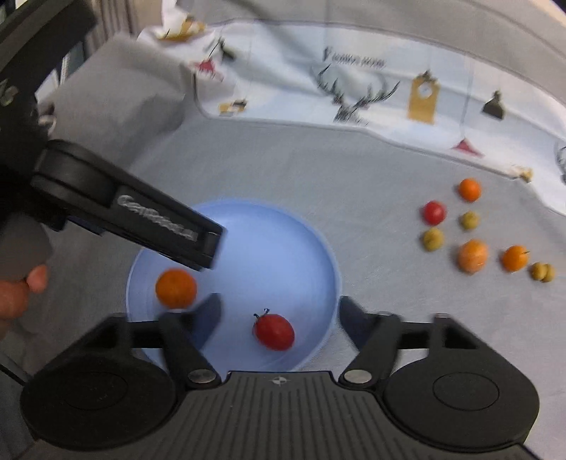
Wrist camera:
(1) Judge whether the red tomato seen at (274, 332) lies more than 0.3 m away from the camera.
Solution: no
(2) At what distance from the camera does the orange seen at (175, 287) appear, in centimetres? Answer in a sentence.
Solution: The distance between the lens and the orange seen at (175, 287) is 21.2 cm.
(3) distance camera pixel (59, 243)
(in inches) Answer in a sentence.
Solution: The distance from the camera to pixel (59, 243) is 9.6 in.
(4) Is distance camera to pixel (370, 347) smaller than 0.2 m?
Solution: yes
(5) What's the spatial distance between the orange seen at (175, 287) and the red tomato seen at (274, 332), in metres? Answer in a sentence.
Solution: The straight-line distance between the orange seen at (175, 287) and the red tomato seen at (274, 332) is 0.092 m.
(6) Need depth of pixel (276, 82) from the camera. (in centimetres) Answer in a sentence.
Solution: Pixel (276, 82) lies at roughly 49.9 cm from the camera.
